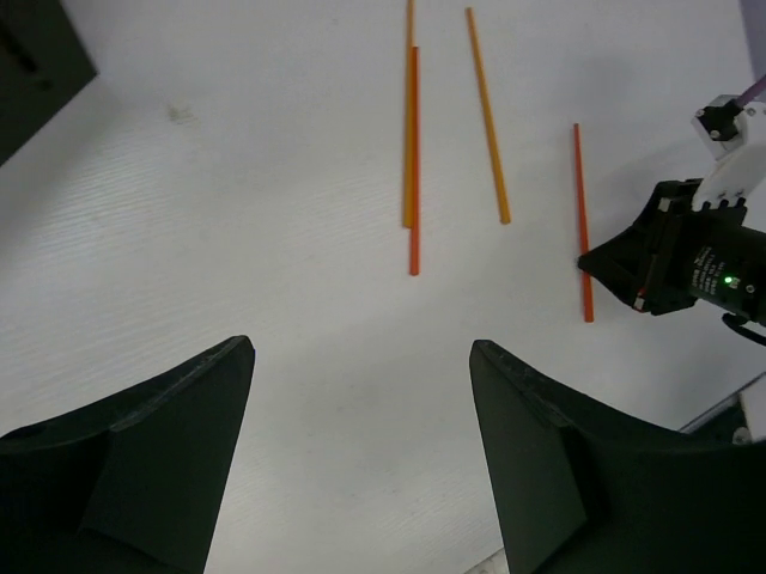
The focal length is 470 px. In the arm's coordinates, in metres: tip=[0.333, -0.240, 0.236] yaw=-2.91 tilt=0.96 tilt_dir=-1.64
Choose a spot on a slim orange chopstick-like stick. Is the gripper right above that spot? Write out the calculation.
Slim orange chopstick-like stick: pixel (578, 146)
Where the gripper would land: (263, 320)
Error right in the image: about 0.290 m
Error up in the image: about 0.162 m
Image right, in the arm's axes = (cos(yaw), sin(yaw)) = (cos(-2.91), sin(-2.91)) = (-0.973, -0.230)
Image up, in the arm's axes = (-sin(yaw), cos(yaw)) = (0.230, -0.973)
Move = error right * image right + error up * image up = 0.290 * (-0.973, -0.230) + 0.162 * (0.230, -0.973) = (-0.245, -0.224) m
New position = tip + move = (0.333, -0.240) + (-0.245, -0.224) = (0.088, -0.464) m
Distance to move = sqrt((-0.245)^2 + (-0.224)^2) = 0.332 m
Lined up (within 0.02 m)? 0.332 >= 0.02, so no
